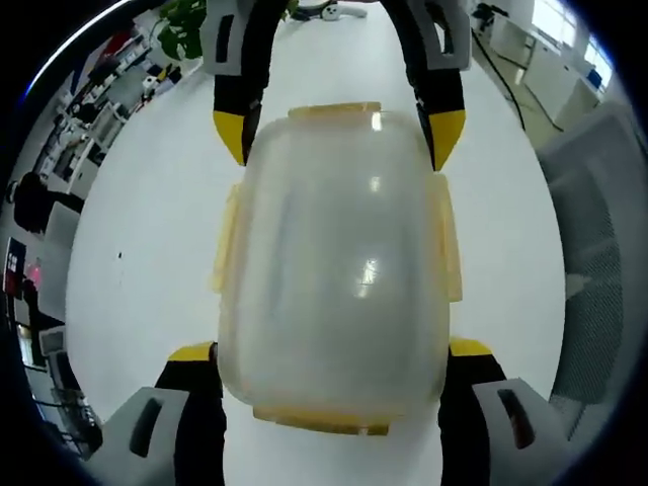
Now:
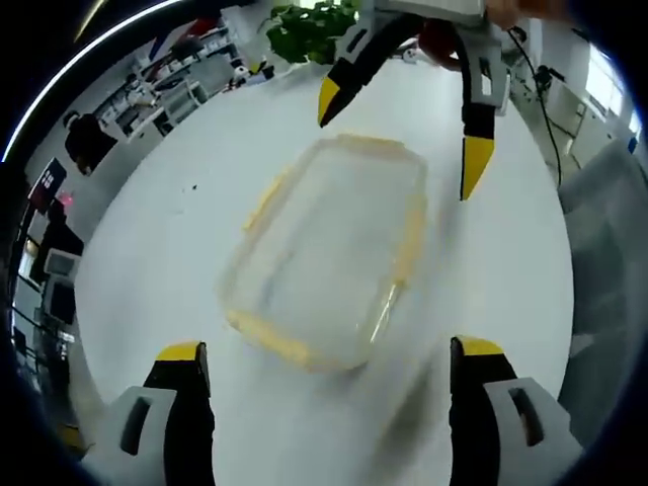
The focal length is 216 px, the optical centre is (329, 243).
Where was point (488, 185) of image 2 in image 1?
[455, 176]
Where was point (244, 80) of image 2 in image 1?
[154, 91]
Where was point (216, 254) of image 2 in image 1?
[162, 340]
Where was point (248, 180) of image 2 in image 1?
[161, 240]
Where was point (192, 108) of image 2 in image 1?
[120, 127]
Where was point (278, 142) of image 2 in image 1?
[182, 174]
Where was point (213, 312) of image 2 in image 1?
hidden
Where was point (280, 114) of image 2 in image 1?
[183, 130]
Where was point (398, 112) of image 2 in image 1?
[318, 88]
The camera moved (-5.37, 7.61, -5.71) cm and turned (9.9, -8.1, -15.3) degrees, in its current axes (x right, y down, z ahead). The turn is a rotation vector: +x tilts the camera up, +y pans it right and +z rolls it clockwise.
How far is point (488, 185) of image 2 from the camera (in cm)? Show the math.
In image 1: (455, 176)
Lens distortion: too large to triangulate
Depth ≈ 21.2 cm
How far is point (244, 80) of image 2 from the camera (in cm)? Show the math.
In image 1: (154, 91)
Lens distortion: too large to triangulate
Depth ≈ 67.8 cm
